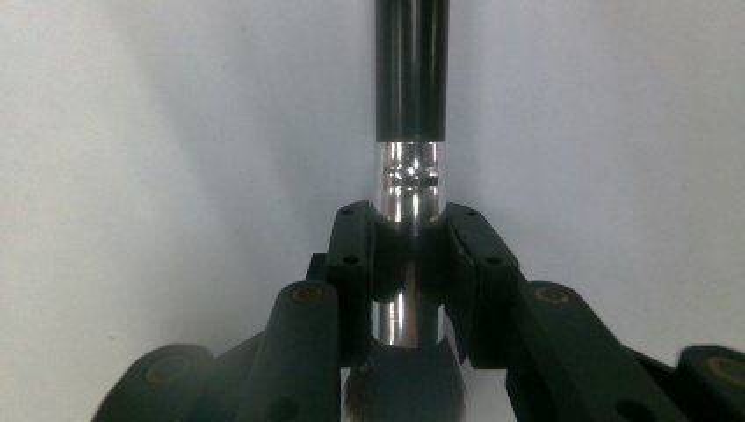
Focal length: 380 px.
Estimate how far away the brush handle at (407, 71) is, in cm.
7.7
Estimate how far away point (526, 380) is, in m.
0.065
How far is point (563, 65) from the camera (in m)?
0.097
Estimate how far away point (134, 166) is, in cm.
10.8
